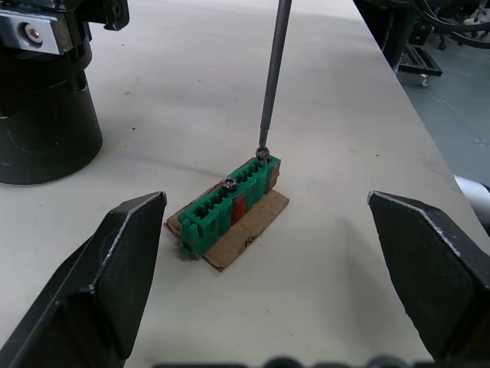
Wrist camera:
Question: Along whichever side is longest, how long is the small green terminal block? No need to be exact.
Answer: Measured end to end, the small green terminal block is approximately 5 cm.

Question: If I'm looking through this camera, how far away is the screw seen at (33, 34)? No need to be exact.
Answer: The estimated depth of the screw seen at (33, 34) from the camera is 8 cm.

Question: How far is it from the screw seen at (33, 34) over to the small green terminal block seen at (218, 208)? No need to be exact.
Answer: The segment joining the screw seen at (33, 34) and the small green terminal block seen at (218, 208) has a length of 7 cm.

